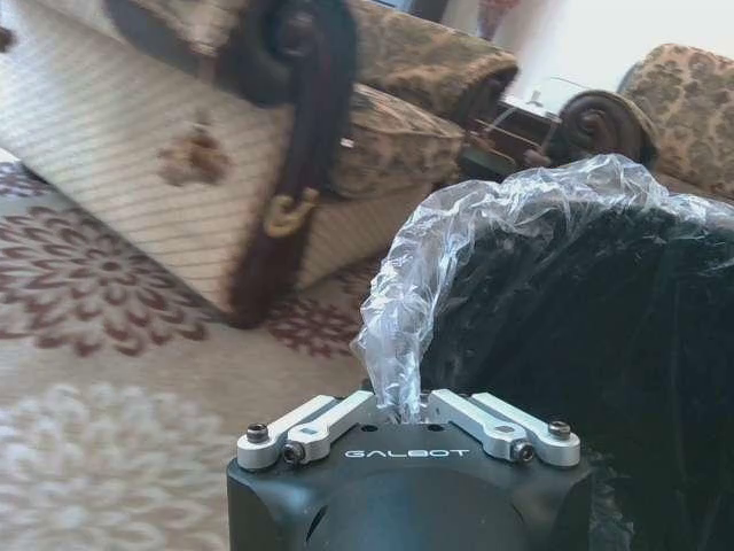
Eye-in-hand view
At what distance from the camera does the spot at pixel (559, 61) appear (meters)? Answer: 2.458 meters, roughly.
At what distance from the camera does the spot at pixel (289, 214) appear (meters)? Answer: 0.826 meters, roughly.
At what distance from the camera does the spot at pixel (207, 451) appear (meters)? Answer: 0.677 meters, roughly.
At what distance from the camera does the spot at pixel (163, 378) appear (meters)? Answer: 0.770 meters, roughly.
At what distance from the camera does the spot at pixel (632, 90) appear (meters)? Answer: 2.100 meters, roughly.
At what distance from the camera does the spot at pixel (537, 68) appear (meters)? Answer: 2.520 meters, roughly.
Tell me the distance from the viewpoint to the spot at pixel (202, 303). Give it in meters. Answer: Somewhere near 0.969 meters.
